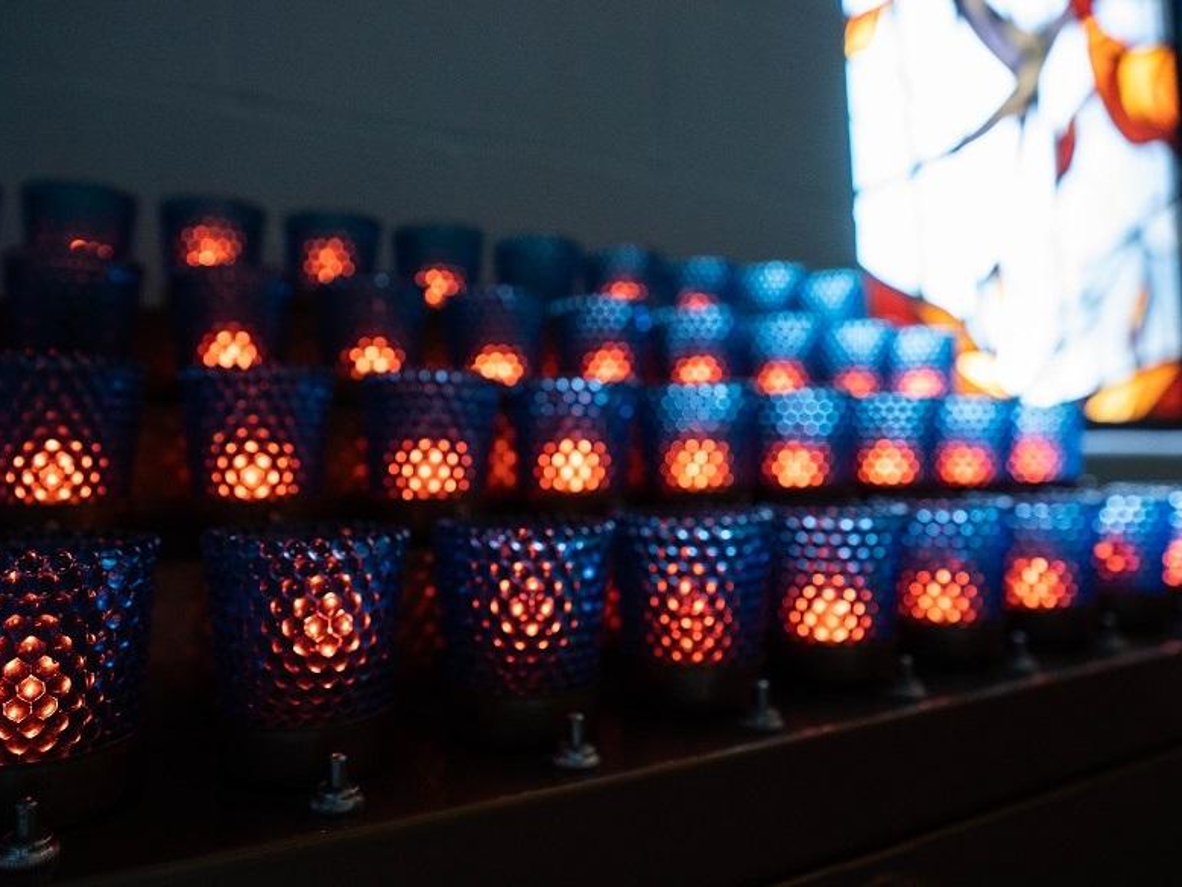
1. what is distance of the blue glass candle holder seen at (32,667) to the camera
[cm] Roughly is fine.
23cm
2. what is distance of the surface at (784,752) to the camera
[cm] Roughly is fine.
29cm
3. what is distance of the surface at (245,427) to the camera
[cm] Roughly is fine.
33cm
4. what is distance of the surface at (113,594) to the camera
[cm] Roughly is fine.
24cm
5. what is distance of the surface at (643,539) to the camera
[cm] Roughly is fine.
32cm
